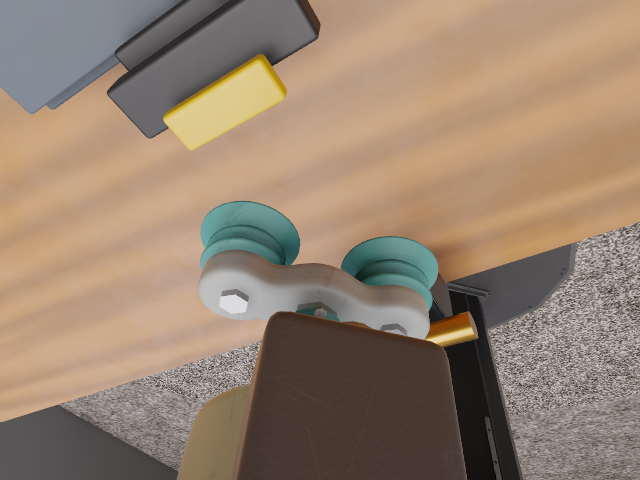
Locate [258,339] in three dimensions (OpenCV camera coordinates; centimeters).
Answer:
(-6.4, 10.3, 47.7)

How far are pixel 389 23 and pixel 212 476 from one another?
24.9 cm

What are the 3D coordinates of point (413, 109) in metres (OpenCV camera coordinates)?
(0.060, -0.083, 0.294)

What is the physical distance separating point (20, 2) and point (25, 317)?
38.3 cm

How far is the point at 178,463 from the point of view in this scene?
8.983 ft

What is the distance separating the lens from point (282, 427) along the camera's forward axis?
62mm

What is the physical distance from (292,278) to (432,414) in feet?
0.225

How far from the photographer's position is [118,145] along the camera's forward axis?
0.329 m

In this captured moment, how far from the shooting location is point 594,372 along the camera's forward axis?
5.931 feet

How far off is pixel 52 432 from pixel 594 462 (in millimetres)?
2711

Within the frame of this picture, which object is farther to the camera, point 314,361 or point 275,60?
point 275,60

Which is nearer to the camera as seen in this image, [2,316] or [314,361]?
[314,361]

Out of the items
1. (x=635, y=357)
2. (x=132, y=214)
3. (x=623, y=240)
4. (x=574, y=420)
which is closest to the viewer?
(x=132, y=214)

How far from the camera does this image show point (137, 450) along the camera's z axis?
8.639 ft

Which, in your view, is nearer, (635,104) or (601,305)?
(635,104)

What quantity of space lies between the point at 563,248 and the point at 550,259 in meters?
0.040

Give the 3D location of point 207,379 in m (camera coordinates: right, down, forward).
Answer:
(-0.502, 0.623, 2.058)

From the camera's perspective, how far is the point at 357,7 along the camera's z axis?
25.6 centimetres

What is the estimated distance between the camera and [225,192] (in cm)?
35.0

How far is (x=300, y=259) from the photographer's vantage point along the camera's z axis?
0.393 meters

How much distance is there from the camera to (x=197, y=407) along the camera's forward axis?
2244 mm

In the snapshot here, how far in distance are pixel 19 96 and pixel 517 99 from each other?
0.276 metres

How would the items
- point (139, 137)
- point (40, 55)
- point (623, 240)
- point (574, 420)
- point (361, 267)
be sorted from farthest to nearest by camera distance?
point (574, 420)
point (623, 240)
point (139, 137)
point (40, 55)
point (361, 267)
